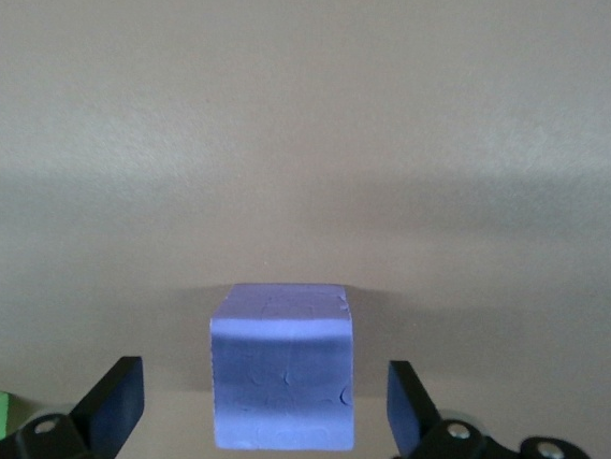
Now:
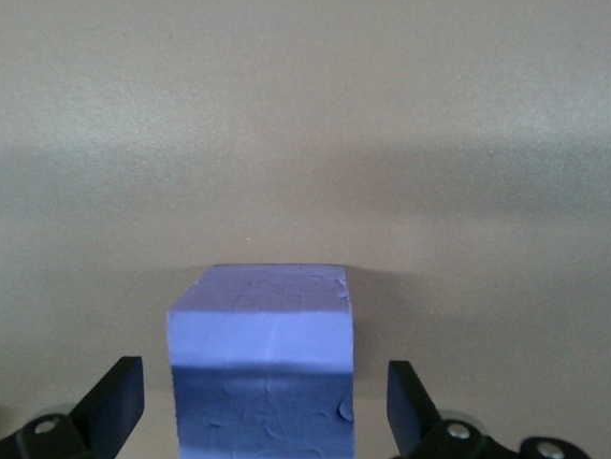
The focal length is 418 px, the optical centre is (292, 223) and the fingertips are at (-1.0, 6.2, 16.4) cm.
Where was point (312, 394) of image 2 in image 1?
[321, 384]
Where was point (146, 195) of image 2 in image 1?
[172, 219]
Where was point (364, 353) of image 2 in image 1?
[360, 357]
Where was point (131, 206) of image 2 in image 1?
[159, 230]
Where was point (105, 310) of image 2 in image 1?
[144, 321]
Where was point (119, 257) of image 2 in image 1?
[153, 276]
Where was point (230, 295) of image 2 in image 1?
[256, 306]
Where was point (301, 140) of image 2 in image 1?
[309, 170]
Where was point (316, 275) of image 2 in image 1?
[322, 293]
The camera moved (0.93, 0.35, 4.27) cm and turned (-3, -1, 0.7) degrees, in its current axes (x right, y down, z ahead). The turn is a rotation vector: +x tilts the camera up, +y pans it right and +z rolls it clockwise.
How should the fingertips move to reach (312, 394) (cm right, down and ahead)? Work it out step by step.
In image 1: (321, 384)
Lens distortion: small
With the camera's turn undone = (321, 384) rotated by (3, 1, -0.7) degrees = (330, 359)
Disparity in y = 359 - 394 = -35 px
Pixels from centre = 359 - 223 = 136 px
Depth = (focal length * move down - pixels from centre * move ahead) / disparity = (418 * 0.35 - 136 * 4.27) / (-35) = (146.3 - 580.72) / (-35) = -434.42 / (-35) = 12.4 cm
Right of the camera = (x - centre x) * depth / focal length = (312 - 292) * 12.4 / 418 = 0.6 cm
Down from the camera = (y - centre y) * depth / focal length = (394 - 223) * 12.4 / 418 = 5.1 cm
From the fingertips = (right, down, depth) - fingertips = (0.6, 5.1, 12.4) - (-1.0, 6.2, 16.4) = (1.6, -1.1, -4.0) cm
Between the fingers? maybe
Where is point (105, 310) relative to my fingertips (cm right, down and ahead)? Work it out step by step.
In image 1: (144, 321)
Lens distortion: small
With the camera's turn undone = (144, 321) rotated by (3, 1, -0.7) degrees = (155, 299)
Disparity in x = 155 - 105 = 50 px
Pixels from centre = 155 - 292 = -137 px
Depth = (focal length * move right - pixels from centre * move ahead) / disparity = (418 * 0.93 - (-137) * 4.27) / 50 = (388.74 - (-584.99)) / 50 = 973.73 / 50 = 19.5 cm
Right of the camera = (x - centre x) * depth / focal length = (105 - 292) * 19.5 / 418 = -8.7 cm
Down from the camera = (y - centre y) * depth / focal length = (310 - 223) * 19.5 / 418 = 4.1 cm
From the fingertips = (right, down, depth) - fingertips = (-8.7, 4.1, 19.5) - (-1.0, 6.2, 16.4) = (-7.7, -2.1, 3.1) cm
Between the fingers? no
